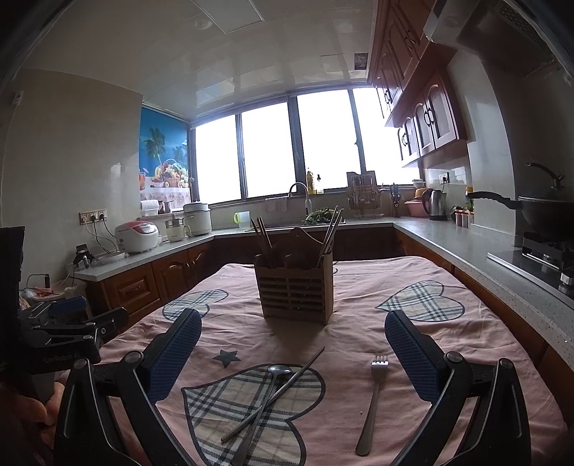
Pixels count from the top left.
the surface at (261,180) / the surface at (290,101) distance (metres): 0.988
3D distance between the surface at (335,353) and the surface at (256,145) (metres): 2.455
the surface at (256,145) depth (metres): 2.328
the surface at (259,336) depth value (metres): 0.387
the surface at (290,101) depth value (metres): 2.110
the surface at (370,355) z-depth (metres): 0.294
